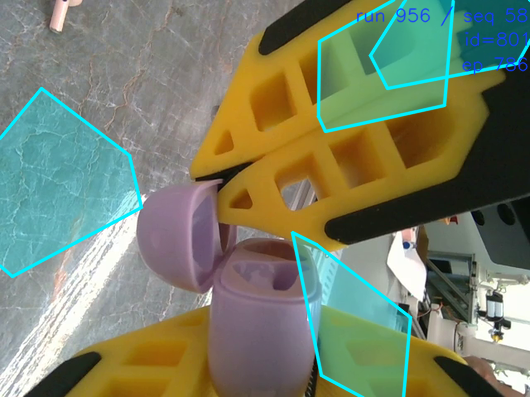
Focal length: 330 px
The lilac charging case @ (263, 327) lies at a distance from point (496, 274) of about 3475 mm.
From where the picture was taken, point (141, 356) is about 65 mm away.
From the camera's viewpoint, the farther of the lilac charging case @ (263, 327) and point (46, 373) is point (46, 373).
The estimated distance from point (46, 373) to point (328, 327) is 191 mm.
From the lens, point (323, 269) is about 465 mm away.
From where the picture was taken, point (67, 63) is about 192 mm away.
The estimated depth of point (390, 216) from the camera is 61 mm.
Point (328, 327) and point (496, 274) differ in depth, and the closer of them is point (328, 327).
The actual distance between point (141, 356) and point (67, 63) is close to 192 mm.
